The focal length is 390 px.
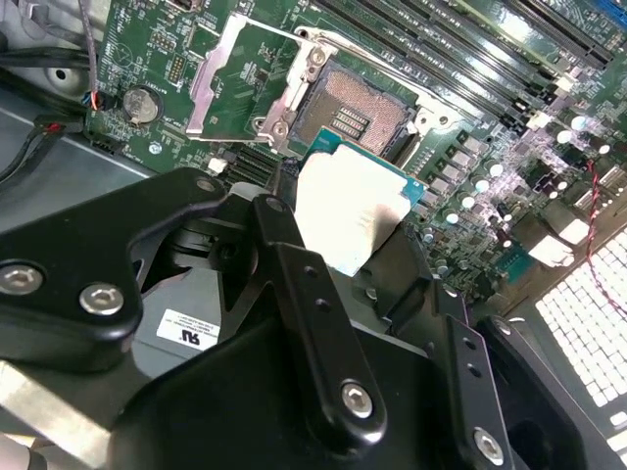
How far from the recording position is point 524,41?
20.2 centimetres

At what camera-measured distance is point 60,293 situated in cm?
6.0

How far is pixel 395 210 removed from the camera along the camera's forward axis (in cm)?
15.0

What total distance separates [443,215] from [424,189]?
11.9 cm

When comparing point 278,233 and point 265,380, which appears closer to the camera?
point 265,380

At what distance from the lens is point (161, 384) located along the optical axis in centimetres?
6.0

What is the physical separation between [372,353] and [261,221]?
0.044 meters

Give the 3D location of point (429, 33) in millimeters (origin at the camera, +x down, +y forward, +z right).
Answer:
(-104, 202, 61)

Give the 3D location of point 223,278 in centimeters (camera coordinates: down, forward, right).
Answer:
(1.4, 11.3, -2.6)

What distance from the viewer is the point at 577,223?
0.233 metres

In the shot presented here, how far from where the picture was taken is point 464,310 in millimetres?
118

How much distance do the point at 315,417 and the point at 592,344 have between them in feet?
0.714

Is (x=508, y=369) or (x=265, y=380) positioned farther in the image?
(x=508, y=369)

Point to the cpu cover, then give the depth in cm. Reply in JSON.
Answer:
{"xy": [230, 79], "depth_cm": 22.1}

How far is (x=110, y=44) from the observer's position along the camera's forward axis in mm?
214

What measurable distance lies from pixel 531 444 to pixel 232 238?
3.58 inches

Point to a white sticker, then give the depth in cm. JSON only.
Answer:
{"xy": [187, 330], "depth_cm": 18.1}

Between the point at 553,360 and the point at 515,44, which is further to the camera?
the point at 553,360

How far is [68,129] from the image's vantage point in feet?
0.752
